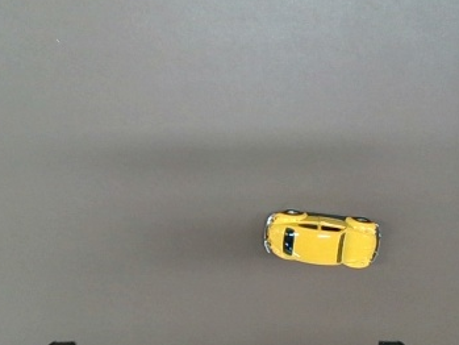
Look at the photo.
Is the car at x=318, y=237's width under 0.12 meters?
Yes.
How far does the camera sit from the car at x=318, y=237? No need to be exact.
0.47 meters.
